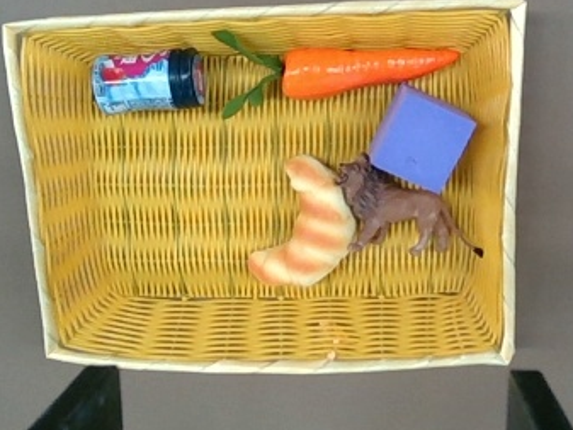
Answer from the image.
width of the yellow basket in scene ... 37.9 cm
